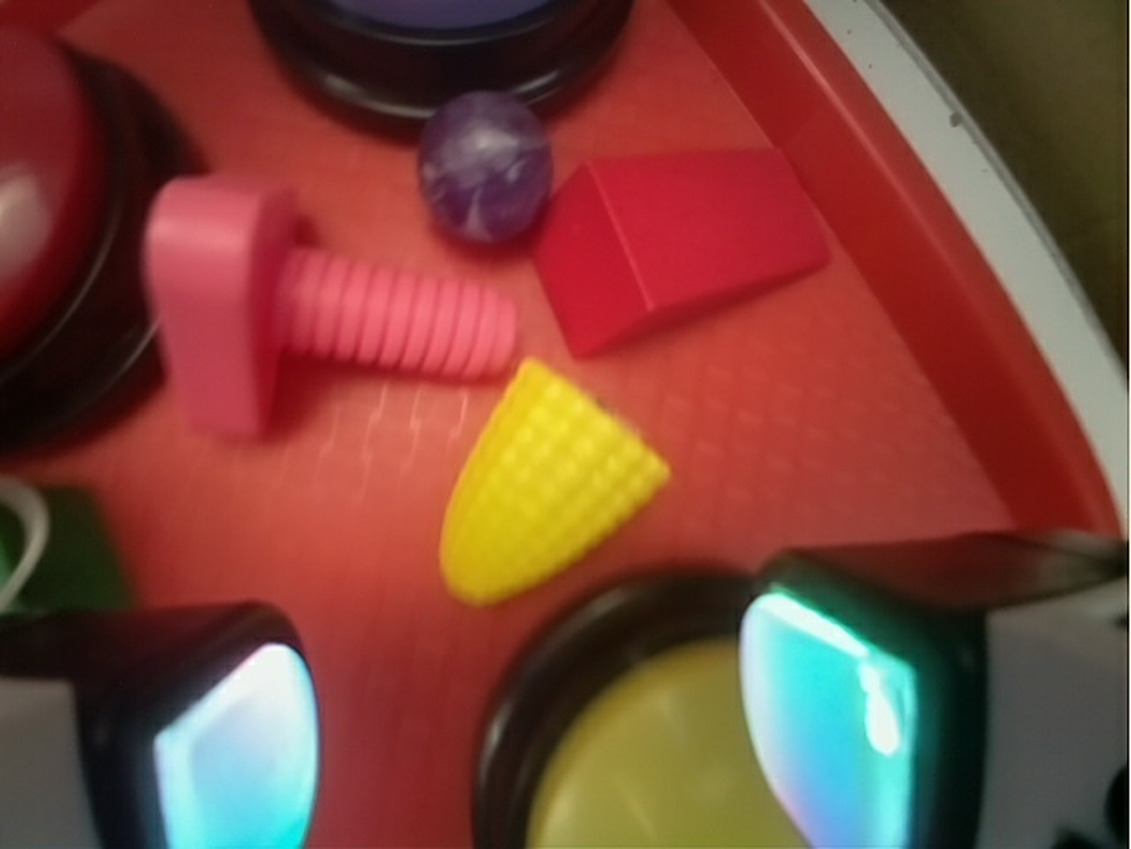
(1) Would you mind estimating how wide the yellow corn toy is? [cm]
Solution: approximately 2.6 cm
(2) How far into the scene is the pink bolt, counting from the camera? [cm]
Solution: approximately 8.0 cm
